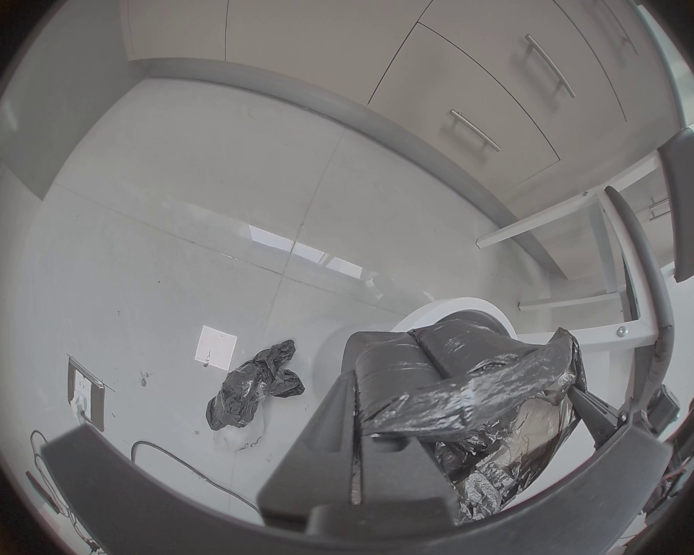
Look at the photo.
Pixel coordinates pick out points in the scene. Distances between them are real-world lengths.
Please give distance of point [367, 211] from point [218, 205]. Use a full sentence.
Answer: In the real scene, point [367, 211] and point [218, 205] are separated by 31.5 centimeters, point to point.
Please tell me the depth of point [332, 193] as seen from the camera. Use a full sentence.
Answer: Seen from the camera, point [332, 193] lies at a depth of 41.6 centimeters.
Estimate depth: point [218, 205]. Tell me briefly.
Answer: The distance from the camera to point [218, 205] is 32.8 centimeters.
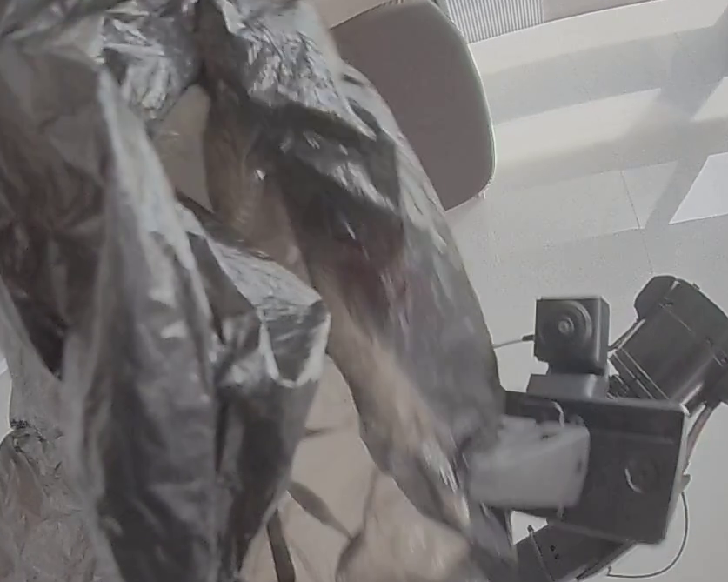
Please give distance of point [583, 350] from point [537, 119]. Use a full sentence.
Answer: In the real scene, point [583, 350] and point [537, 119] are separated by 140.3 centimeters, point to point.
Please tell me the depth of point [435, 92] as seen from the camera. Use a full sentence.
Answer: Seen from the camera, point [435, 92] lies at a depth of 71.9 centimeters.
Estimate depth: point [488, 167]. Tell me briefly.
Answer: The distance from the camera to point [488, 167] is 83.4 centimeters.
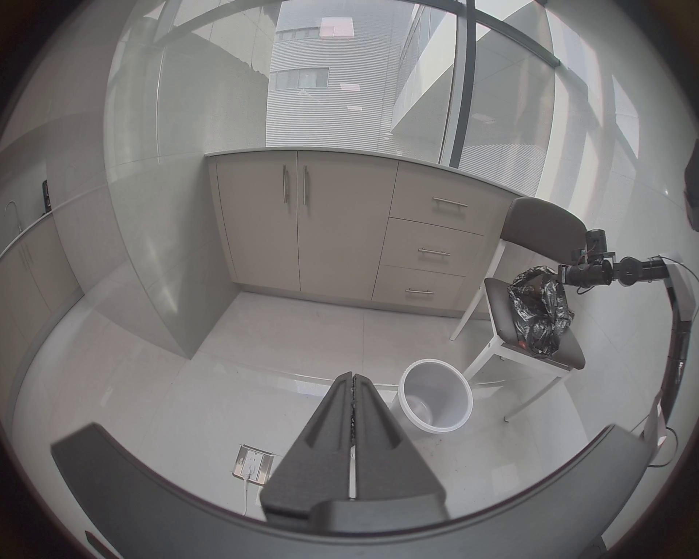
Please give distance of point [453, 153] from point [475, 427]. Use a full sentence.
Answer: In the real scene, point [453, 153] and point [475, 427] are separated by 137.2 centimeters, point to point.
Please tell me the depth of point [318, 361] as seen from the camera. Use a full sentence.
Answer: Seen from the camera, point [318, 361] lies at a depth of 78.2 centimeters.
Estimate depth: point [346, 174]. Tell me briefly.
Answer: The distance from the camera to point [346, 174] is 64.0 centimeters.
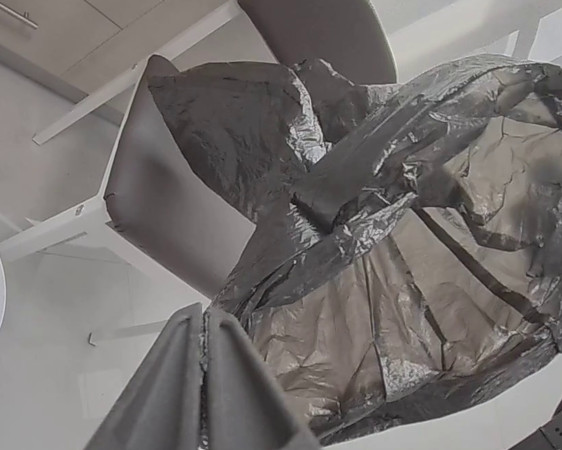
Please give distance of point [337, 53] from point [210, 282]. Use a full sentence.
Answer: In the real scene, point [337, 53] and point [210, 282] are separated by 46.0 centimeters, point to point.
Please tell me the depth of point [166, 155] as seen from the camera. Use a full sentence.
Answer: Seen from the camera, point [166, 155] lies at a depth of 45.1 centimeters.
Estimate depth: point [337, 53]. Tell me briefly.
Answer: The distance from the camera to point [337, 53] is 61.5 centimeters.
